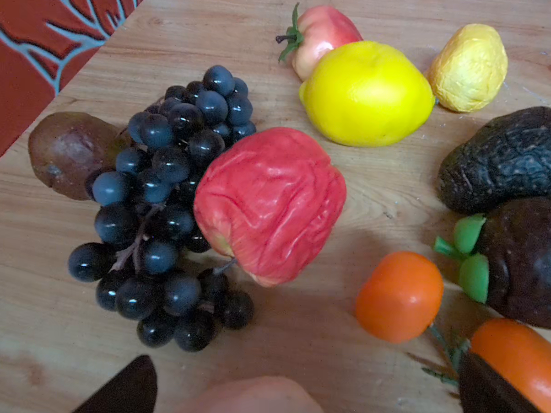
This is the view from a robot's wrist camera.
Prompt: If a vertical line swept across the image from left to right, which would it hit last: the large lemon @ column 367, row 94 or the small wrinkled lemon @ column 469, row 68?
Response: the small wrinkled lemon

Prompt: If you nudge a selection box from the large lemon @ column 367, row 94 to the brown fruit @ column 68, row 154 on this image using arrow keys, do you press left or right?
Response: left

Prompt: Suppose the photo is turned upside down. Does the small wrinkled lemon @ column 469, row 68 end up nearer the top than the brown fruit @ column 68, row 154?
Response: no

Prompt: Suppose a cable pulls the wrinkled red fruit @ column 270, row 206 and the small wrinkled lemon @ column 469, row 68 toward the lens at the same speed. Does the wrinkled red fruit @ column 270, row 206 arrive first?
Response: yes

Prompt: If you flipped this picture across its vertical axis, on which side of the brown fruit @ column 68, row 154 would the wrinkled red fruit @ column 270, row 206 be: right or left?
Response: left

Prompt: If this camera image were flipped horizontally once, which side of the wrinkled red fruit @ column 270, row 206 would the small wrinkled lemon @ column 469, row 68 be on: right or left?
Response: left

